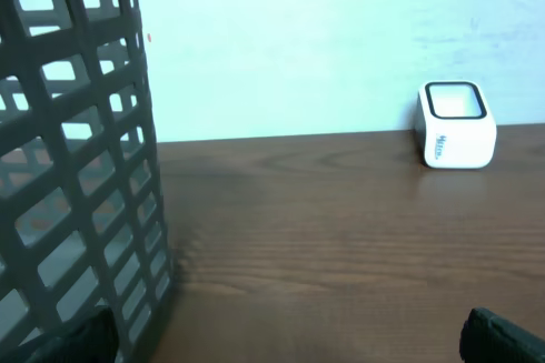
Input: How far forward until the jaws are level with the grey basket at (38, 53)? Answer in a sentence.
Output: The grey basket at (38, 53) lies ahead of the gripper tips, along the gripper axis, by 2.7 in.
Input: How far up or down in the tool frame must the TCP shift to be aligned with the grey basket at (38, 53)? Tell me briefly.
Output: The gripper should go 2.5 in up.
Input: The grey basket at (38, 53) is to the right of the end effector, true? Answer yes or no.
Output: No.
